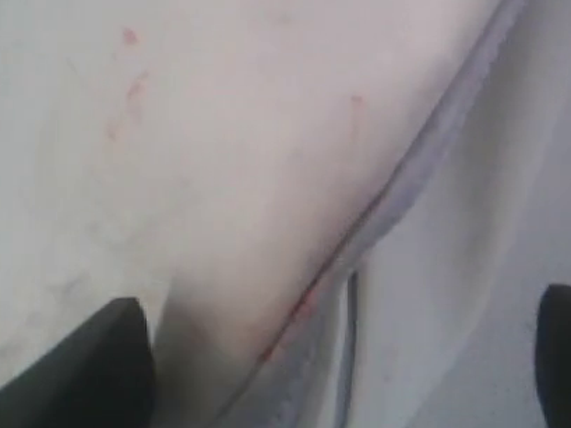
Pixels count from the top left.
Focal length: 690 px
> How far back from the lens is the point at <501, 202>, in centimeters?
18.8 cm, roughly.
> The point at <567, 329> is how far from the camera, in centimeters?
Close to 10.3 cm.
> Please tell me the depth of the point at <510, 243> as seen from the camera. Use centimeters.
The point at <510, 243> sits about 18.9 cm away.
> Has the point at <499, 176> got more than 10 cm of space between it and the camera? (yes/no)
yes
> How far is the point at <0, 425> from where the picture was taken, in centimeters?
Estimated at 8.4 cm.
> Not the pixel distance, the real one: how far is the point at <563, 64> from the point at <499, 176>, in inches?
Roughly 1.3 in.
